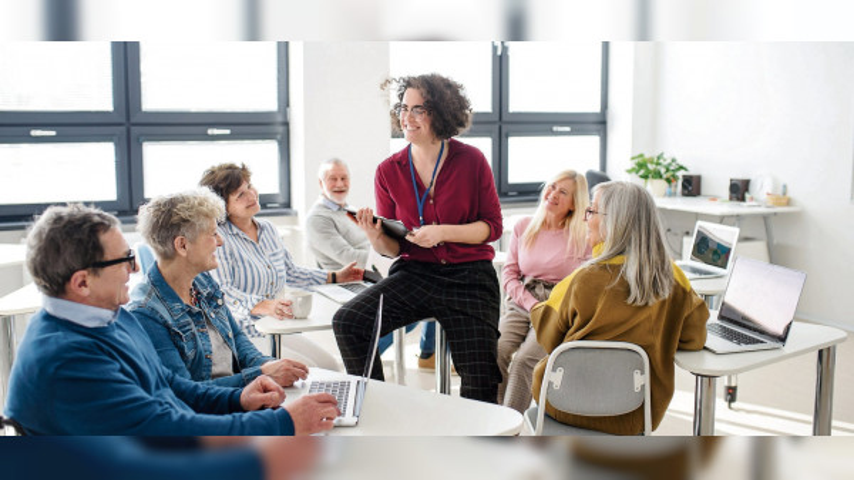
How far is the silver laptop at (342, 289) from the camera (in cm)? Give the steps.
Opposite edges: (322, 295), (381, 275)
Real size ≈ 24.4 cm
Size in the image = √((381 − 322)² + (295 − 275)²) = 62 px
Focal length ≈ 800 px
Distance from the camera = focal length × real size / size in the image = 800 × 24.4 / 62 = 314.8 cm
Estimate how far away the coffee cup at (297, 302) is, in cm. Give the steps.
Opposite edges: (297, 288), (297, 319)
Real size ≈ 10.2 cm
Size in the image = 319 − 288 = 31 px
Distance from the camera = focal length × real size / size in the image = 800 × 10.2 / 31 = 263.2 cm
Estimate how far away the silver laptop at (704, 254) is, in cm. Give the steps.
Opposite edges: (705, 221), (692, 280)
Real size ≈ 28.2 cm
Size in the image = √((705 − 692)² + (280 − 221)²) = 60 px
Distance from the camera = focal length × real size / size in the image = 800 × 28.2 / 60 = 376.0 cm
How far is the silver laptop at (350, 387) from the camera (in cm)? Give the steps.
Opposite edges: (381, 294), (344, 427)
Real size ≈ 31.6 cm
Size in the image = √((381 − 344)² + (427 − 294)²) = 138 px
Distance from the camera = focal length × real size / size in the image = 800 × 31.6 / 138 = 183.2 cm
